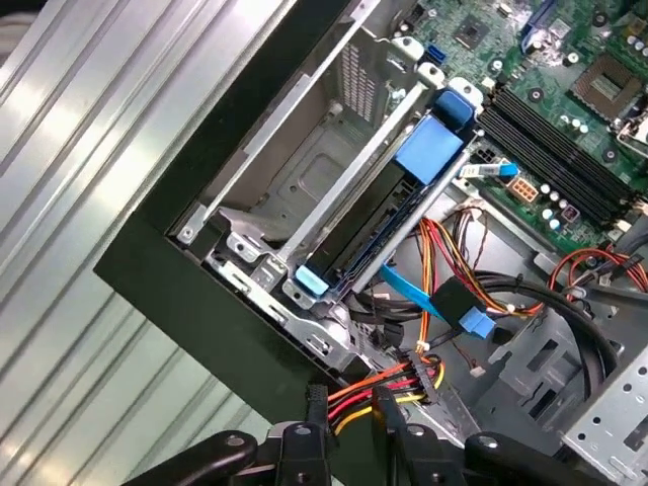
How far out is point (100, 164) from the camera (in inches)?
14.28

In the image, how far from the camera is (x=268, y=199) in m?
0.346

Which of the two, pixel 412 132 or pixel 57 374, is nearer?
pixel 412 132

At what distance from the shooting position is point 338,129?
0.341m

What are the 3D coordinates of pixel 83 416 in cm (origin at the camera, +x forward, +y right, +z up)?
(37.2, -22.6, -15.8)

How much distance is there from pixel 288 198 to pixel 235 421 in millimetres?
207

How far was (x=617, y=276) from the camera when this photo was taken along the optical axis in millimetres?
280

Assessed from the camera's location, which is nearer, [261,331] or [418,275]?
[261,331]

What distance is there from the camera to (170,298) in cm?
18.2

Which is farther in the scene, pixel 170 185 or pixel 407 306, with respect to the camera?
pixel 407 306

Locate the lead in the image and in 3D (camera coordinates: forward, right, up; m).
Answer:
(405,383), at (0.173, 0.035, -0.058)

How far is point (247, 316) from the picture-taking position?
180 mm

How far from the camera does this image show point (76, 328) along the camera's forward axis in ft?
1.214

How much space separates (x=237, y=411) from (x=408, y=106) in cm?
30.0

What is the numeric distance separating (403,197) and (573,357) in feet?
0.797

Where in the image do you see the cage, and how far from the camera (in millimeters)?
(304, 172), 344 millimeters

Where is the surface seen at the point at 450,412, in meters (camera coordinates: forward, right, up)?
(0.278, 0.088, -0.115)

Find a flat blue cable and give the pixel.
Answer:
(425, 300)

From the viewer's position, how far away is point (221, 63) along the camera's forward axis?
1.154 feet

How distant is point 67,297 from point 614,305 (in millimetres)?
449
